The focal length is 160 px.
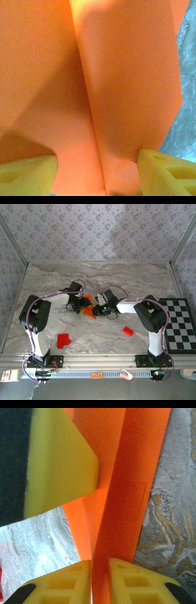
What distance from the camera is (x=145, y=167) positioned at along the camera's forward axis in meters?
0.081

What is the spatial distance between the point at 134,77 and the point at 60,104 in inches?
1.48

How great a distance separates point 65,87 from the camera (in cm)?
7.2

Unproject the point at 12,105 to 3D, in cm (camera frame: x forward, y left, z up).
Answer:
(6.3, 3.5, -0.3)

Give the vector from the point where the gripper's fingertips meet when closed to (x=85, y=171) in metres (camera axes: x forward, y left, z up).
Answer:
(0.009, 0.005, -0.012)

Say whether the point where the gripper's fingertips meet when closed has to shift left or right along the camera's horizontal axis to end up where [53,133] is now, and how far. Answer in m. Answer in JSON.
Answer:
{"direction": "left", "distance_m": 0.019}

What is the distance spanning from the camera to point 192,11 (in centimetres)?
9.4

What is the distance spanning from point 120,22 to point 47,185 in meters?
0.087

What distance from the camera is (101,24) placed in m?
0.062

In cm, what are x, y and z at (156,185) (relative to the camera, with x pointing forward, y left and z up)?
(6.9, -2.5, -3.7)

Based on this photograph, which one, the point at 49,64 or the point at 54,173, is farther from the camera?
the point at 54,173

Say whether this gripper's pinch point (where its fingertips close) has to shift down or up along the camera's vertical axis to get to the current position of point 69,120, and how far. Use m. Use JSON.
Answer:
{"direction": "up", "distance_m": 0.024}

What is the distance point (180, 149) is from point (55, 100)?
0.167 meters

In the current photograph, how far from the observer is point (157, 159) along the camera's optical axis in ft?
0.251

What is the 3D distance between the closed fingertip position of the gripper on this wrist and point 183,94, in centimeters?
9.0

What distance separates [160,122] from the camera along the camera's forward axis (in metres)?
0.099

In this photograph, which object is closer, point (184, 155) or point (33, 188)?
point (33, 188)

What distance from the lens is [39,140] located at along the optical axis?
0.076 metres

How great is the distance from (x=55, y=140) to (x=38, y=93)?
0.090ft

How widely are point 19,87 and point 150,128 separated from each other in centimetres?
7.4

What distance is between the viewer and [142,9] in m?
0.068

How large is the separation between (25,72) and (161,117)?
0.079m

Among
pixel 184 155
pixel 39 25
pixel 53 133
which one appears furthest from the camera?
pixel 184 155

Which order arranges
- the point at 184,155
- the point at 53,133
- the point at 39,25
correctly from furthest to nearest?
the point at 184,155, the point at 53,133, the point at 39,25

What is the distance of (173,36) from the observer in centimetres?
8.2

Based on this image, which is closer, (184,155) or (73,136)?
(73,136)

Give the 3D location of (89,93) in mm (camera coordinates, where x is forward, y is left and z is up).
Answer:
(75, 4, 2)
